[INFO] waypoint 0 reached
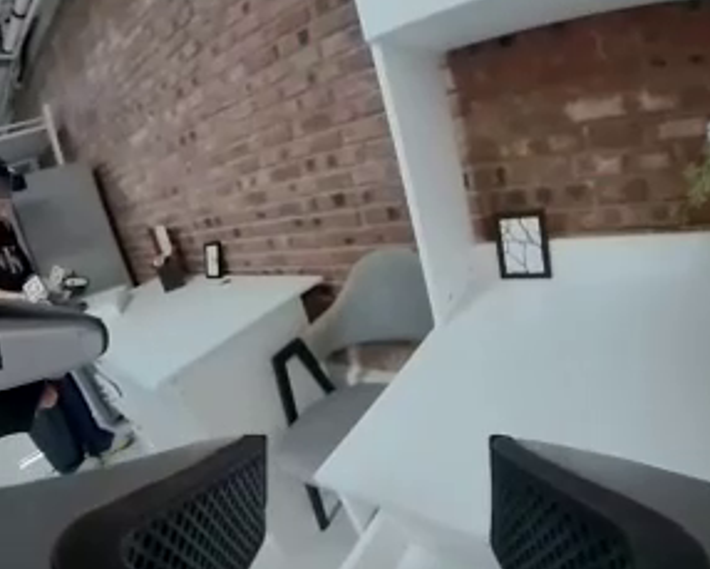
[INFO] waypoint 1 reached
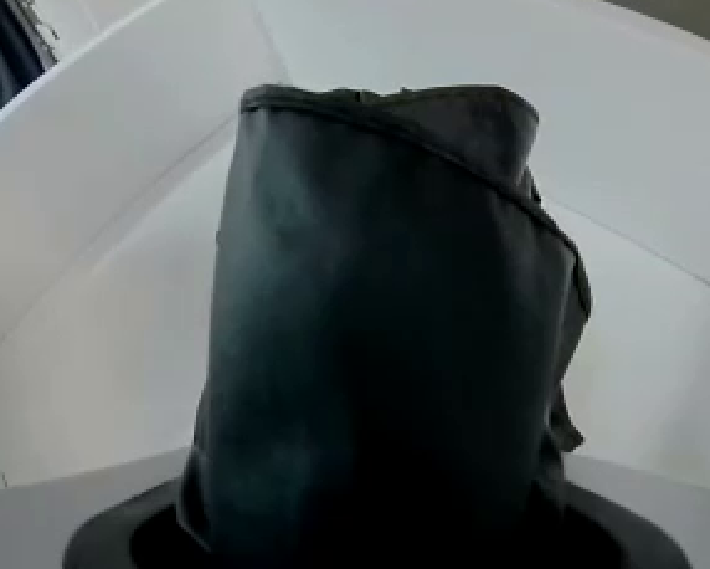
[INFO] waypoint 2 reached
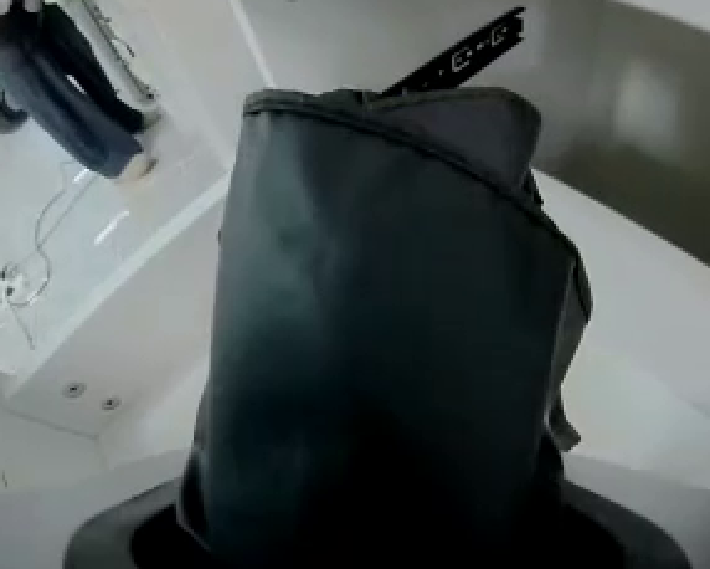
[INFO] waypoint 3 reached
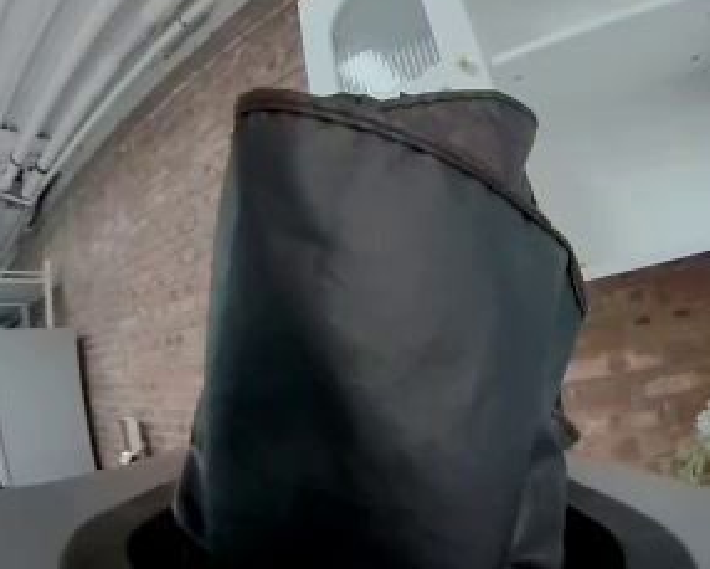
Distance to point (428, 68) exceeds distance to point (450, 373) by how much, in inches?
17.0in.
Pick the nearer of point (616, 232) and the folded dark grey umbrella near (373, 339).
The folded dark grey umbrella near (373, 339).
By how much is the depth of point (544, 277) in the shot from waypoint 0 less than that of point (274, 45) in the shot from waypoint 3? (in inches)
15.1in.
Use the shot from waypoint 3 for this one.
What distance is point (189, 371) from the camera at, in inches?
52.8in.
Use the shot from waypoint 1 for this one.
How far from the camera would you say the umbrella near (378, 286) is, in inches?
2.8in.
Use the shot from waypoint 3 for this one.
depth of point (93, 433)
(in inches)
75.5in.
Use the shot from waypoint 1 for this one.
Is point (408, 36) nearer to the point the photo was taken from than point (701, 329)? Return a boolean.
False
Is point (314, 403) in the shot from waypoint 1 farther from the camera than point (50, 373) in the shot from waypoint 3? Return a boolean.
False
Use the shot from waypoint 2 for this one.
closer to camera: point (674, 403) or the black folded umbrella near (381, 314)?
The black folded umbrella near (381, 314).
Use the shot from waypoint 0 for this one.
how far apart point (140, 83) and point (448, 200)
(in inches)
57.5in.
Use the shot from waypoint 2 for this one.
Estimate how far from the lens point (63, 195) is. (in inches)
61.0in.
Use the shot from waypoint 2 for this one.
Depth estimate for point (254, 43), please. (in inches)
7.8in.
